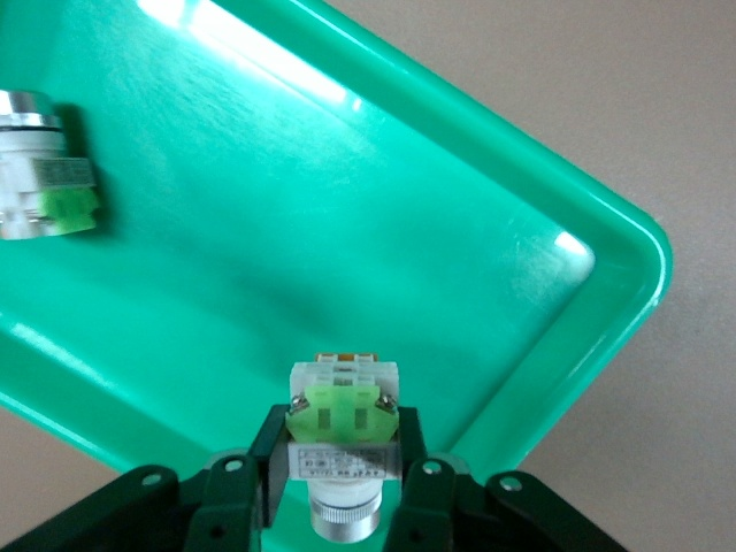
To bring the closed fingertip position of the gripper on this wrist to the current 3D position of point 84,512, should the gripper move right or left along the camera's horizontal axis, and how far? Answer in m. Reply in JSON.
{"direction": "left", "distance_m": 0.052}

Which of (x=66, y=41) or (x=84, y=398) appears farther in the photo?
(x=84, y=398)

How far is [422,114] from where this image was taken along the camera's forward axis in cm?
18.9

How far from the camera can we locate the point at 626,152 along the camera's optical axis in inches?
7.81

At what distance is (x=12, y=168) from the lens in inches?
7.42

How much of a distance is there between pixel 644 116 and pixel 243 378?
235 mm

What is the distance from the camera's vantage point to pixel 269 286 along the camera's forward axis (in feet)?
0.754

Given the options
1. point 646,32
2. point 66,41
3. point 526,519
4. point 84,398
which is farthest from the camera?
point 84,398

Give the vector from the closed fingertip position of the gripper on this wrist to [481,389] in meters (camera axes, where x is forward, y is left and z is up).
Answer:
(0.071, -0.068, 0.005)

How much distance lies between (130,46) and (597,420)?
297mm

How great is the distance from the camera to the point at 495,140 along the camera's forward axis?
18.0 centimetres

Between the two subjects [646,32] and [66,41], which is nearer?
[646,32]

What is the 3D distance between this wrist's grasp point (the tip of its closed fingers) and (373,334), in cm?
7.7

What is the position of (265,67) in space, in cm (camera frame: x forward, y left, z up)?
(20.0, 4.8, 9.7)

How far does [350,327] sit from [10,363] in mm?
191

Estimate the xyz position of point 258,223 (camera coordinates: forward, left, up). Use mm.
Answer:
(221, 56, 28)

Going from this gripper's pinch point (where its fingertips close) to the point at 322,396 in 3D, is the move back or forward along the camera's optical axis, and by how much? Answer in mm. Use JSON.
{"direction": "back", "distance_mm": 22}

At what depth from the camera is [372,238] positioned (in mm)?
218

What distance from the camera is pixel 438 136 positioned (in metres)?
0.197

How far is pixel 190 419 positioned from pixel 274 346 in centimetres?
7.2

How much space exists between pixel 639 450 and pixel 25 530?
0.385 meters

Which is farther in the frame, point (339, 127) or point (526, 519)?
point (339, 127)

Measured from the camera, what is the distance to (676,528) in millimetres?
252

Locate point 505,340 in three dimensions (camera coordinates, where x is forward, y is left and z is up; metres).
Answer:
(0.227, -0.068, -0.031)

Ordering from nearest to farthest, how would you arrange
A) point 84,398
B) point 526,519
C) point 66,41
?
point 526,519 < point 66,41 < point 84,398

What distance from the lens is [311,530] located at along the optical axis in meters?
0.259

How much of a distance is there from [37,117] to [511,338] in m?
0.243
